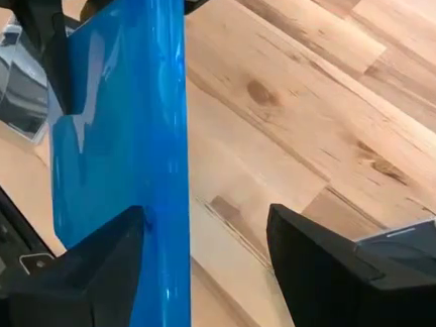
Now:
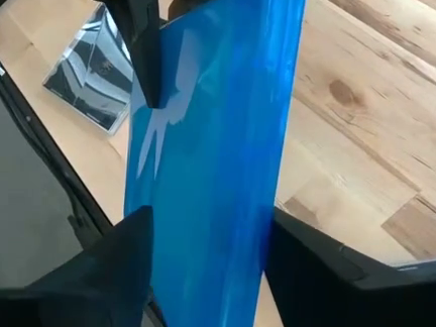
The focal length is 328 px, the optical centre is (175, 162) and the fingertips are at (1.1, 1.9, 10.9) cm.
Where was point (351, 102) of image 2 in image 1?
[267, 101]
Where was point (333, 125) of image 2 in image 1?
[252, 124]
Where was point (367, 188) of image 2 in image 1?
[285, 181]
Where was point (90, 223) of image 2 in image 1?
[16, 238]
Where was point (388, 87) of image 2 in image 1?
[298, 86]
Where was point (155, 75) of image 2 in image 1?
[66, 81]
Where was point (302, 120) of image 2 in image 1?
[224, 121]
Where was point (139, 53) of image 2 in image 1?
[50, 62]
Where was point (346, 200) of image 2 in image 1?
[267, 194]
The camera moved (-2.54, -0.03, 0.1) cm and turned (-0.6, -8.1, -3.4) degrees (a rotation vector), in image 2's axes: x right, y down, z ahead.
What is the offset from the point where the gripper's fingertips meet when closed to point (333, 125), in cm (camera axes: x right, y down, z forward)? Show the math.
Match in image 1: (252, 124)
Lens distortion: small
With the camera's turn undone = (252, 124) rotated by (0.6, 8.1, 3.4) degrees = (305, 125)
Parallax in x = 305 − 333 = -28 px
Pixels from centre = 305 − 175 = 130 px
Depth = (focal length × move right − pixels from centre × move ahead) ÷ parallax = (328 × (-2.54) − 130 × 0.1) ÷ (-28) = (-833.12 − 13) ÷ (-28) = -846.12 ÷ (-28) = 30.2 cm
Right of the camera ≈ 14.7 cm
Down from the camera ≈ -3.4 cm
Offset = (right, down, depth) − fingertips = (14.7, -3.4, 30.2) − (1.1, 1.9, 10.9) = (13.6, -5.3, 19.3) cm
Would closing now pinch that exact spot? no
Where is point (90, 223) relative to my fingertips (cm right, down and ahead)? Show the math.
Match in image 1: (16, 238)
Lens distortion: small
With the camera's turn undone = (16, 238) rotated by (0.6, 8.1, 3.4) degrees = (66, 223)
Parallax in x = 66 − 90 = -24 px
Pixels from centre = 66 − 175 = -109 px
Depth = (focal length × move right − pixels from centre × move ahead) ÷ parallax = (328 × (-2.54) − (-109) × 0.1) ÷ (-24) = (-833.12 − (-10.9)) ÷ (-24) = -822.22 ÷ (-24) = 34.3 cm
Right of the camera = (x − centre x) × depth ÷ focal length = (90 − 175) × 34.3 ÷ 328 = -8.9 cm
Down from the camera = (y − centre y) × depth ÷ focal length = (223 − 162) × 34.3 ÷ 328 = 6.4 cm
Offset = (right, down, depth) − fingertips = (-8.9, 6.4, 34.3) − (1.1, 1.9, 10.9) = (-10.0, 4.5, 23.4) cm
Would closing now pinch that exact spot? no
